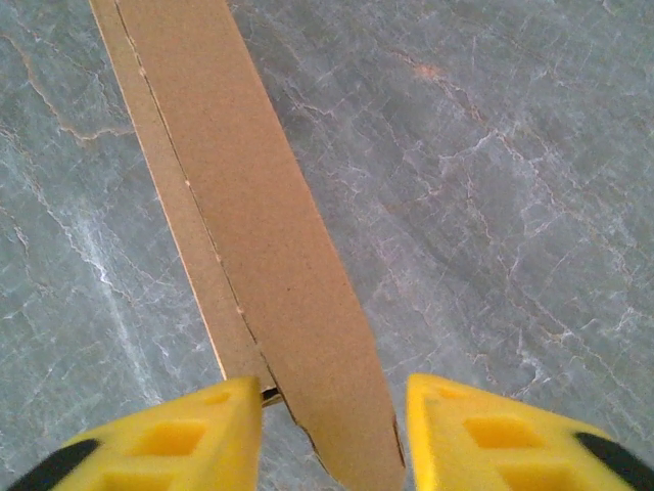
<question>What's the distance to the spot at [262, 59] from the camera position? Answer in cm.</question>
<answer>approx. 27.4 cm</answer>
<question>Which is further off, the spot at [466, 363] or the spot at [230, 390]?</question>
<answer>the spot at [466, 363]</answer>
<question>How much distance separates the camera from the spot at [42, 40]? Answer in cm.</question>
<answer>approx. 27.4 cm</answer>
